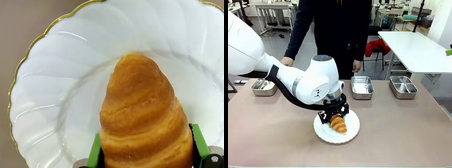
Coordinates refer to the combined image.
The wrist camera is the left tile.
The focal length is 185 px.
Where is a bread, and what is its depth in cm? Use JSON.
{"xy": [142, 129], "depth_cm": 10.2}
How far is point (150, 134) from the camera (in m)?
0.103
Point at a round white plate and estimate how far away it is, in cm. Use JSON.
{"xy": [71, 77], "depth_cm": 11.6}
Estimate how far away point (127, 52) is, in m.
0.114
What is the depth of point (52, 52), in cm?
10.5
